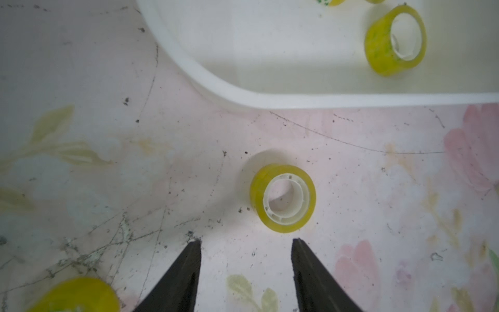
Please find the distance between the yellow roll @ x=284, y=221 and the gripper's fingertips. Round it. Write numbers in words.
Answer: four centimetres
